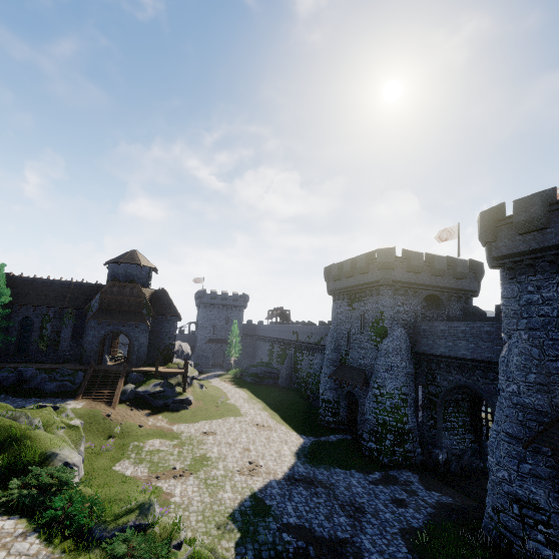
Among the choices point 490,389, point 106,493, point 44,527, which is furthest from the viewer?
point 490,389

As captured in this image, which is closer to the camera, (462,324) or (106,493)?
(106,493)

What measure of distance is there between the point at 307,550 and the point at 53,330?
113 ft

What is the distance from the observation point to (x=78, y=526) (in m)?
10.6

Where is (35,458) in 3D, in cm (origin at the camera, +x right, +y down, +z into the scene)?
(-1023, 751, 1327)

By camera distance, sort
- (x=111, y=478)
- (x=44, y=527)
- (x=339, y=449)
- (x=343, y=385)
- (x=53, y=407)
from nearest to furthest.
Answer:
1. (x=44, y=527)
2. (x=111, y=478)
3. (x=53, y=407)
4. (x=339, y=449)
5. (x=343, y=385)

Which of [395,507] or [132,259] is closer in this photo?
[395,507]

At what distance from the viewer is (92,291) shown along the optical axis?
37.8 meters

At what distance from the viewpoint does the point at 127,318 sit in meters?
34.6

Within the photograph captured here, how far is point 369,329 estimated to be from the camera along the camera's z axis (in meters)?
29.4

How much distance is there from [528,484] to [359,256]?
1983 centimetres

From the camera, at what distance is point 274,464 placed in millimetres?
21941

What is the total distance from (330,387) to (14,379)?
29290mm

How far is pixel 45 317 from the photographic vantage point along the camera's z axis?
3496cm

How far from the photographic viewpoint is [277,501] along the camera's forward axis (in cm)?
1717

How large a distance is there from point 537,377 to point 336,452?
52.3 feet

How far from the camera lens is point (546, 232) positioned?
15760 mm

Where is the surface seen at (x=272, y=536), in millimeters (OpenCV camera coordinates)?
(-300, 11497, 14267)

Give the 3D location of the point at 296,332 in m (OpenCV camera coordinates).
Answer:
(2.70, 8.76, 52.97)

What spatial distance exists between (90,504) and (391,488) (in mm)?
17349

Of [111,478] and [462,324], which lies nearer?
[111,478]

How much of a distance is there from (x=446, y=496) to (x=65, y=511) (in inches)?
818

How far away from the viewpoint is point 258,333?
7445 cm
